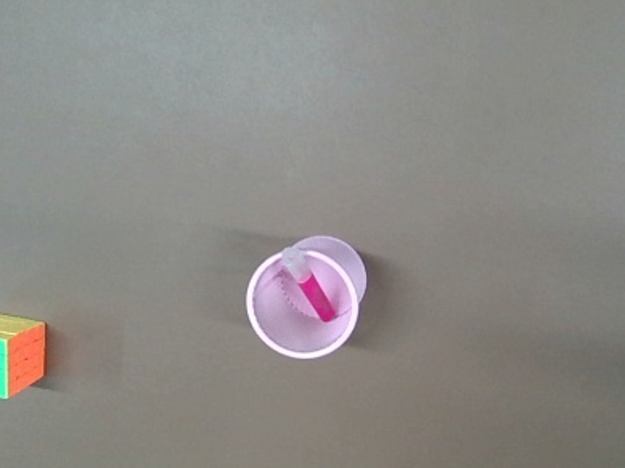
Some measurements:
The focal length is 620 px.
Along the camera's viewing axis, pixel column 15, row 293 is 26 inches out.
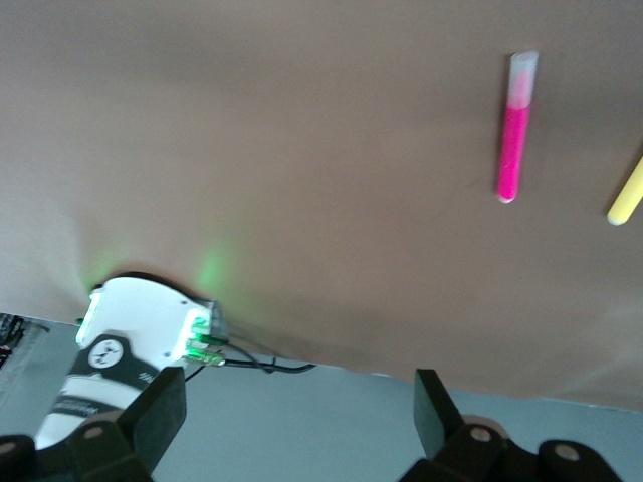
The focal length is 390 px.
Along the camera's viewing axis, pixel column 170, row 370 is 6 inches out.
